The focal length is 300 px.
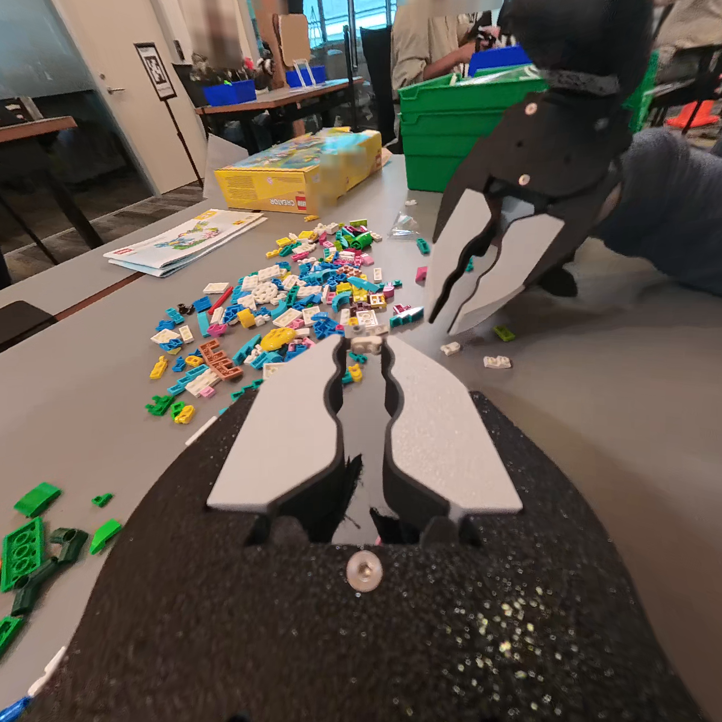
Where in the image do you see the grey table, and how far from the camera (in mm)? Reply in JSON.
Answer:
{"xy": [585, 390], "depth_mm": 196}

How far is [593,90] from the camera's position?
159mm

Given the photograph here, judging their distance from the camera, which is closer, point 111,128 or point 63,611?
point 63,611

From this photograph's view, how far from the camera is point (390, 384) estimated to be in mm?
101

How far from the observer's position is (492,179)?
202 millimetres

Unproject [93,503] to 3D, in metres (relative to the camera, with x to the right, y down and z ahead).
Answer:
(-0.157, 0.084, 0.178)

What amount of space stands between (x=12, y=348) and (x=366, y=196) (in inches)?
19.39

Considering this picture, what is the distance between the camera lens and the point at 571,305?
0.845 ft

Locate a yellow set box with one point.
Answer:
(298, 176)

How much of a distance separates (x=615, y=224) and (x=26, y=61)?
14.048 ft

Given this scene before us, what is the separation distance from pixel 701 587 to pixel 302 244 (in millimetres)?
422

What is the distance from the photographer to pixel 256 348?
0.835 feet

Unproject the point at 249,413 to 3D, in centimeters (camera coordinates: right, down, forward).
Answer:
(-3.1, 1.5, 8.6)

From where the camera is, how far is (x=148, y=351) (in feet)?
0.906

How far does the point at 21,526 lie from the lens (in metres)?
0.167

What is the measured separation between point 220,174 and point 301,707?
0.631 meters

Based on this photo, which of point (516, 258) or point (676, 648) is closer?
point (676, 648)

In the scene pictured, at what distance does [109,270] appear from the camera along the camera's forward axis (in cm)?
41.3

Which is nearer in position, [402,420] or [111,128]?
[402,420]
